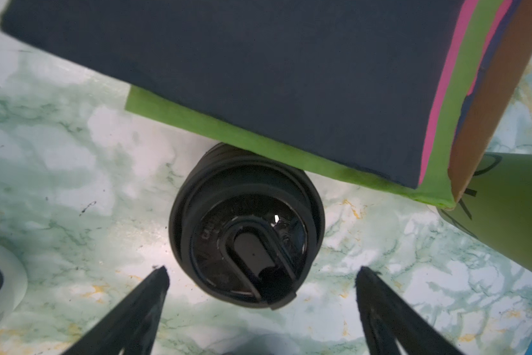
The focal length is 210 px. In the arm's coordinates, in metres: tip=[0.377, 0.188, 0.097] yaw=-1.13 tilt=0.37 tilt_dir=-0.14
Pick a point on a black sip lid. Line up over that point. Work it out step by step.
Black sip lid: pixel (246, 225)
Going straight down, the gripper lands at: (251, 255)
Offset right in the picture ≈ -0.003 m
Offset up in the picture ≈ 0.016 m
Picture right, in the arm's axes = (cos(yaw), sin(yaw)) = (cos(-1.13), sin(-1.13)) = (0.427, -0.904)
Picture up, in the arm's axes = (-sin(yaw), cos(yaw)) = (0.904, 0.427)
Move = offset right × picture right + offset up × picture up = -0.003 × (0.427, -0.904) + 0.016 × (0.904, 0.427) = (0.013, 0.010) m
New position = tip + move = (0.377, 0.188) + (0.013, 0.010) = (0.390, 0.198) m
Distance to move = √(0.013² + 0.010²) = 0.016 m
Already lined up (within 0.02 m)? 0.016 < 0.02, so yes
